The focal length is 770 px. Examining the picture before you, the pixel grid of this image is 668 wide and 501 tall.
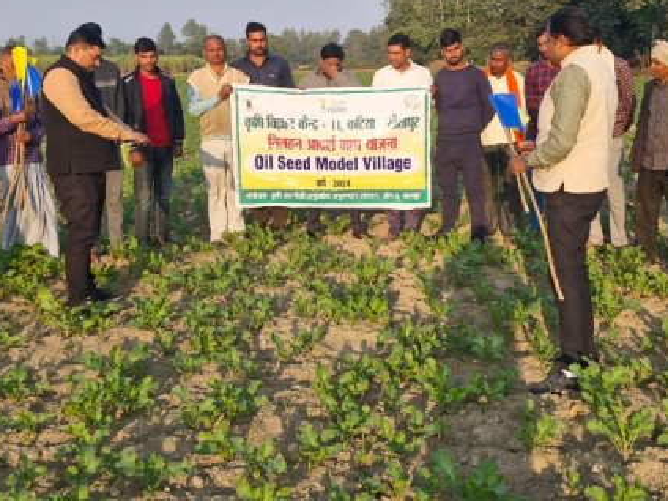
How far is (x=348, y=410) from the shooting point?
4647 mm

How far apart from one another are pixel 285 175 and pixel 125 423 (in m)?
4.48

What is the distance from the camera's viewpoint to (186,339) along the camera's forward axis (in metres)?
6.21

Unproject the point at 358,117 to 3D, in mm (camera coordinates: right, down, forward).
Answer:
(278, -1499, 8662)

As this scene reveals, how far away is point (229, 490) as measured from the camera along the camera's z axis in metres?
4.13

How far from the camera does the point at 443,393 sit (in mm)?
4815

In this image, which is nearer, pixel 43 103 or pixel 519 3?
pixel 43 103

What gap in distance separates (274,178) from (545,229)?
425 cm

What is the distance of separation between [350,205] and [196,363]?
381 centimetres

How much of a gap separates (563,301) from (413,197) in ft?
12.3

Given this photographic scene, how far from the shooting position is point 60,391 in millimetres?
5365

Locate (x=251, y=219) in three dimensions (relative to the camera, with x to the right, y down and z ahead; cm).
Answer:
(-106, -40, 1008)

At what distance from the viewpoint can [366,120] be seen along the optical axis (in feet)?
28.4

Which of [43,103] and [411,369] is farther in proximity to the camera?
[43,103]

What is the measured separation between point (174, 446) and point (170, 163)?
5233 mm

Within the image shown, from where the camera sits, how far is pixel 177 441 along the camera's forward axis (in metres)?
4.65

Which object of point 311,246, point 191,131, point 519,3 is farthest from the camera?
point 519,3

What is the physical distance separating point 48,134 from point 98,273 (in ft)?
5.00

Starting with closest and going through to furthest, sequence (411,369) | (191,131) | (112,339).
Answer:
1. (411,369)
2. (112,339)
3. (191,131)

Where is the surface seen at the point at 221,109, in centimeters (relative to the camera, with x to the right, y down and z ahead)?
(-128, -161, 887)

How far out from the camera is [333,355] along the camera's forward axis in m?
5.81

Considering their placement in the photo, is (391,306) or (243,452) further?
(391,306)

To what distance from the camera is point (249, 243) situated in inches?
340
